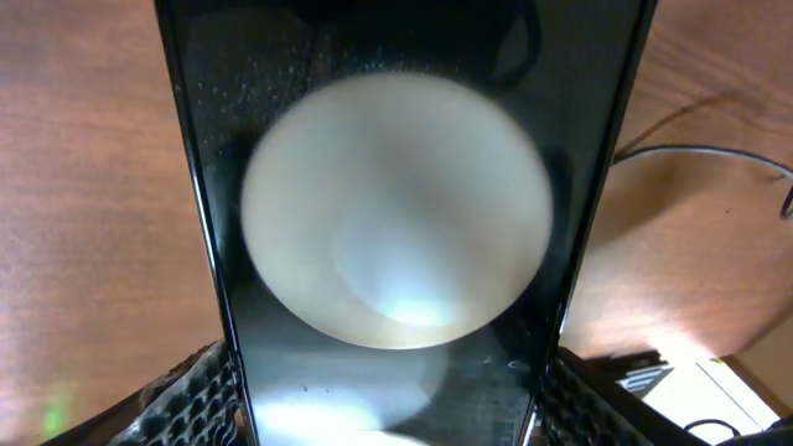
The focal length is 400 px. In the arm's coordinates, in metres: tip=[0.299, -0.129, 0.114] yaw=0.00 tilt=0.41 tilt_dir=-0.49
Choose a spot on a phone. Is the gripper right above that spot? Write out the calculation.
Phone: pixel (397, 223)
Spot straight below the gripper: (393, 365)
Error right in the image ≈ 0.002 m
Error up in the image ≈ 0.040 m
Image right, in the arm's axes = (cos(yaw), sin(yaw)) = (cos(0.00), sin(0.00)) = (1.000, 0.000)
Image up, in the arm's axes = (-sin(yaw), cos(yaw)) = (0.000, 1.000)
Move = error right × image right + error up × image up = 0.002 × (1.000, 0.000) + 0.040 × (0.000, 1.000) = (0.002, 0.040) m
Goal = tip + move = (0.299, -0.129) + (0.002, 0.040) = (0.301, -0.089) m
Length of the move = √(0.002² + 0.040²) = 0.040 m
Lined up (within 0.02 m)? 0.040 ≥ 0.02, so no
